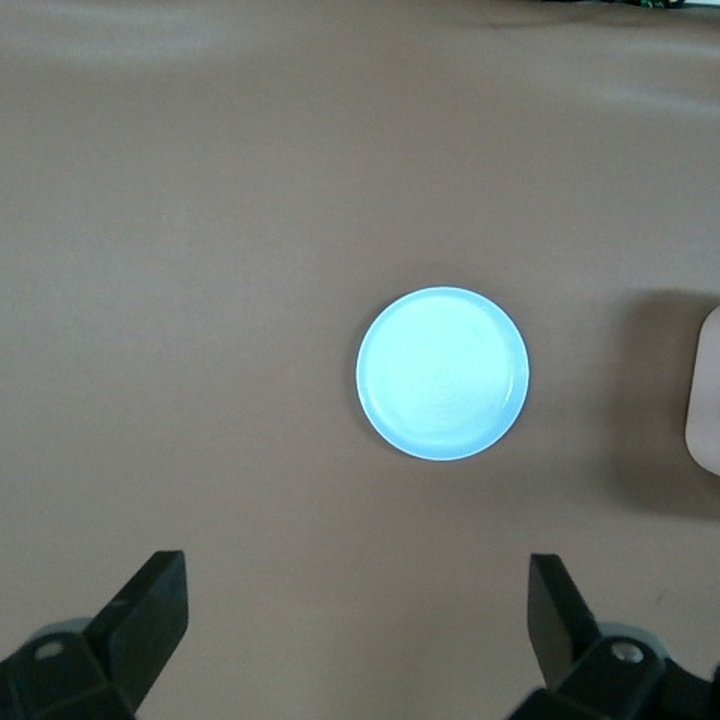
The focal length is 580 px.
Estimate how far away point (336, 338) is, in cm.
63.3
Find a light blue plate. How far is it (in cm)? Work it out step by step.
Location: (443, 359)
Edge pixels: (443, 287), (443, 459)
Size in pixels = 459 - 287 = 172 px
True size ≈ 18.6 cm
Distance = focal length * true size / size in pixels = 580 * 18.6 / 172 = 62.7 cm
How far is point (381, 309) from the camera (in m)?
0.635
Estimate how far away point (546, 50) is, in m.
0.637
